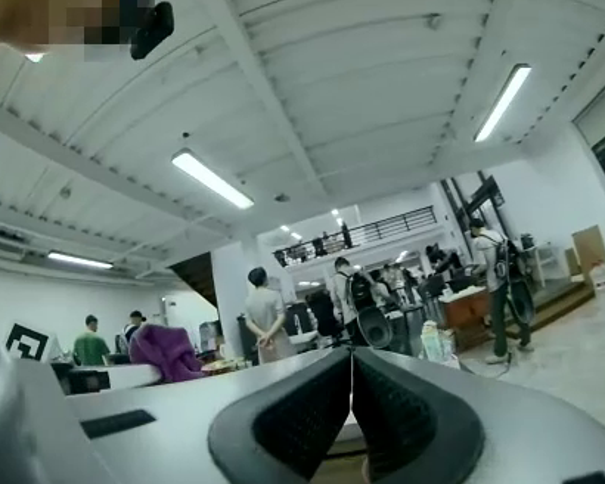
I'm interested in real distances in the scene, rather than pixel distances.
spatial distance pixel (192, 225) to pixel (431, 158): 3.82 m
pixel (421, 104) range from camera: 1.91 m
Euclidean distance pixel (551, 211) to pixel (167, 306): 7.93 m
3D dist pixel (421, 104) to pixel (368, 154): 0.95 m
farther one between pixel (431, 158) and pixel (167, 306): Pixel (167, 306)
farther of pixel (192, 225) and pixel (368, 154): Pixel (192, 225)
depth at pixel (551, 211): 2.38 m
